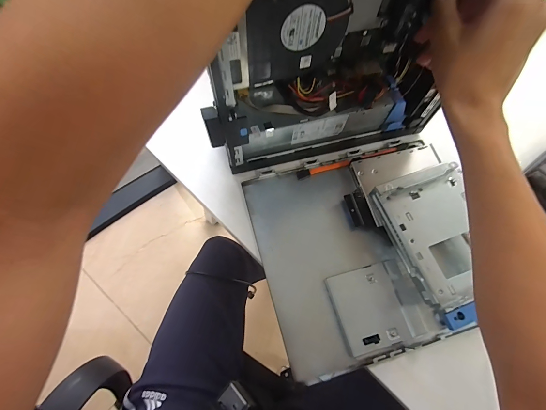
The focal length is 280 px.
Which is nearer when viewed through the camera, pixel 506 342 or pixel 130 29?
pixel 130 29

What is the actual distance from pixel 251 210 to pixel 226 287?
26.0 cm

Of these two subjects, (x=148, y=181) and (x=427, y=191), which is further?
(x=148, y=181)

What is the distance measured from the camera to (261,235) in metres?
0.387

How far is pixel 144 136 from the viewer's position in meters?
0.130

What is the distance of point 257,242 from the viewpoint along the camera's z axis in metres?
0.381

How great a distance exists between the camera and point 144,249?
3.662 feet

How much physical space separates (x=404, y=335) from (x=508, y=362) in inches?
4.71

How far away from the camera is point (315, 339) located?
0.340 metres

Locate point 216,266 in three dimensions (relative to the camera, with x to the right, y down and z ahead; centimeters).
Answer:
(-12.6, 13.7, 62.5)

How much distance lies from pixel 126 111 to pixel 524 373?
304 millimetres

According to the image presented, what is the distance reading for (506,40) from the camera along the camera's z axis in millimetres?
215

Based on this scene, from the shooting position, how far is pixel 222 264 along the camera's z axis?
2.059 feet

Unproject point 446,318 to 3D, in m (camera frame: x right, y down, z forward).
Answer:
(0.209, 0.136, 0.339)

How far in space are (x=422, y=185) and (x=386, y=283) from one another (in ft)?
0.437

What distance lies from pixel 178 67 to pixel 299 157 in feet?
1.030

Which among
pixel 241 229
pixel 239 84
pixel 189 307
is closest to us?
pixel 239 84

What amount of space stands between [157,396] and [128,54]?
53.1 cm

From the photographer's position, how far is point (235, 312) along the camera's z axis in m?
0.606

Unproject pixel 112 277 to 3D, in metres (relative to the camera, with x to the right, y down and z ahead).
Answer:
(-0.600, 0.270, 1.054)

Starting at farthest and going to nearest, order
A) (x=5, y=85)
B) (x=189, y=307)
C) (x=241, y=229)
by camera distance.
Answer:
1. (x=189, y=307)
2. (x=241, y=229)
3. (x=5, y=85)

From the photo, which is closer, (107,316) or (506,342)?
(506,342)

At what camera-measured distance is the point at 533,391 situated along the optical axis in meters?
0.200
